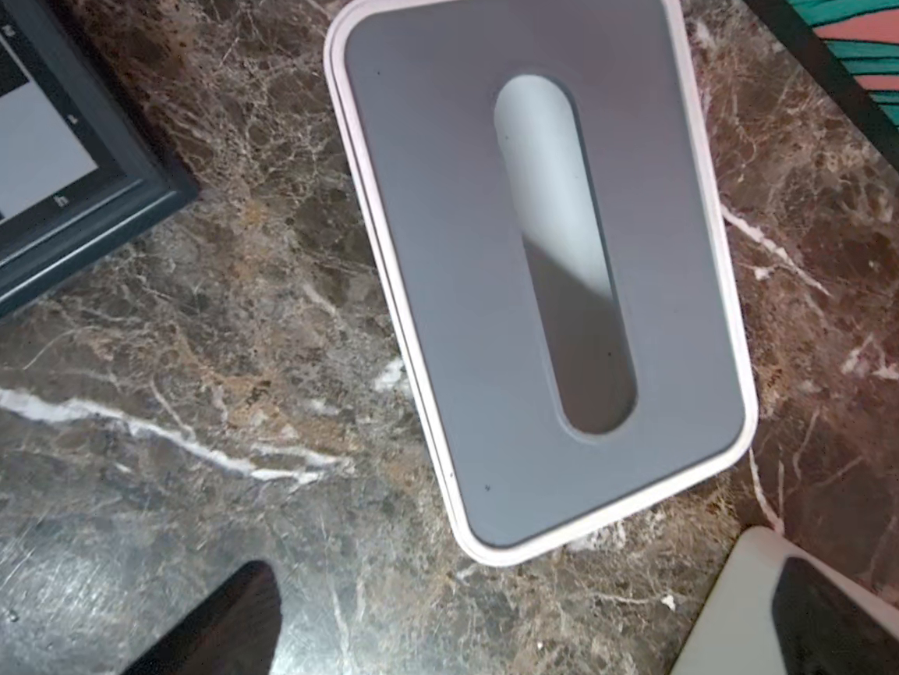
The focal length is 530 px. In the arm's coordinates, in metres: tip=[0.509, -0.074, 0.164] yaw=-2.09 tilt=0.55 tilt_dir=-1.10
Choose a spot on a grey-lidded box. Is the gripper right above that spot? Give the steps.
Grey-lidded box: pixel (514, 90)
Where the gripper would land: (442, 449)
Gap right in the image: about 0.026 m
Gap up in the image: about 0.113 m
Image right, in the arm's axes = (cos(yaw), sin(yaw)) = (cos(-2.09), sin(-2.09)) = (-0.496, -0.868)
Image up, in the arm's axes = (-sin(yaw), cos(yaw)) = (0.868, -0.496)
Move = gap right * image right + gap up * image up = 0.026 * (-0.496, -0.868) + 0.113 * (0.868, -0.496) = (0.085, -0.079) m
Target = tip + move = (0.509, -0.074) + (0.085, -0.079) = (0.594, -0.153) m
Length of the move = sqrt(0.085^2 + (-0.079)^2) = 0.116 m
Lined up (within 0.02 m)? 0.116 >= 0.02, so no
